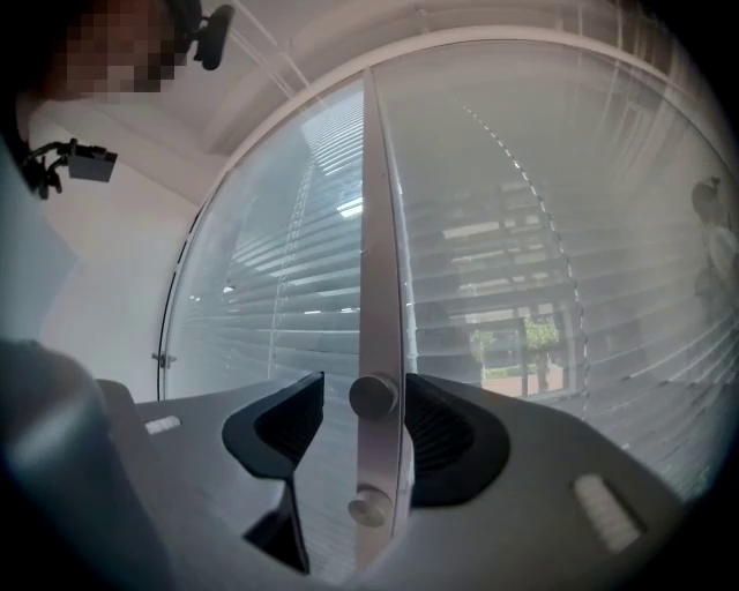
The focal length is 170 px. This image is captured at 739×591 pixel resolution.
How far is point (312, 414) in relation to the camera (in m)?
0.076

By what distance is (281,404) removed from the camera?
56mm

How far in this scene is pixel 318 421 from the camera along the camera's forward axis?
0.081 metres

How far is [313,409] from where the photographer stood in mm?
77

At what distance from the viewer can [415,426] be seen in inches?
2.95

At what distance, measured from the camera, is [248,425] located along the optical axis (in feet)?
0.130
